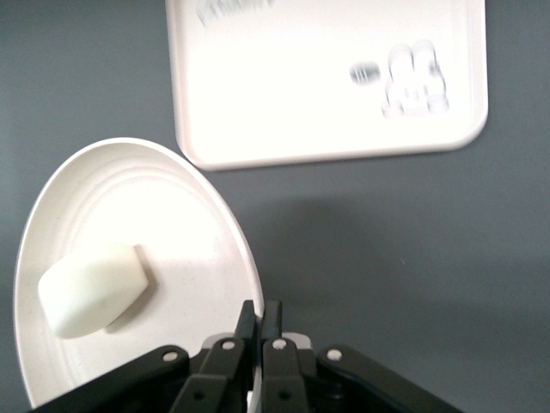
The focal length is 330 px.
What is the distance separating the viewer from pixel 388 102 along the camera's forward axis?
0.32 meters

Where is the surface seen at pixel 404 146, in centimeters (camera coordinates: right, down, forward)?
(12.3, -5.9, 32.0)

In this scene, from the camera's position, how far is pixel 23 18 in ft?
1.39

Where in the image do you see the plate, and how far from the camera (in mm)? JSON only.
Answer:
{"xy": [172, 198], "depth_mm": 186}

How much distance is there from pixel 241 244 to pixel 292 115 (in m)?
0.23

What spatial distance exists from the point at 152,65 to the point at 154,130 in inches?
2.91

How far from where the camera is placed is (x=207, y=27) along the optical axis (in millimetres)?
360

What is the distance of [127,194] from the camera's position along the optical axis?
0.20m

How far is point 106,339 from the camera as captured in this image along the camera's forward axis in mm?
208

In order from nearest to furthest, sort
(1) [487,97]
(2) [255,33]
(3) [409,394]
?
(3) [409,394] < (1) [487,97] < (2) [255,33]

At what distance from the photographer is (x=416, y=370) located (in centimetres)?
33.5

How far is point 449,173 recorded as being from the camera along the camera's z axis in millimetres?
315

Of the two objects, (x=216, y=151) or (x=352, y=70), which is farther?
(x=216, y=151)

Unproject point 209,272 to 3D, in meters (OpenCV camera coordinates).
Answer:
(-0.037, 0.035, 0.181)

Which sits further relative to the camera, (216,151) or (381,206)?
(216,151)

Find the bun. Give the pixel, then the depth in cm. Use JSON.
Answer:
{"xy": [90, 288], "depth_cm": 17.9}

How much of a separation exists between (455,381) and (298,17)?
1.305ft

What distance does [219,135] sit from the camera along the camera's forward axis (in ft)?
1.20

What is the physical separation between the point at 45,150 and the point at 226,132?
0.26 m
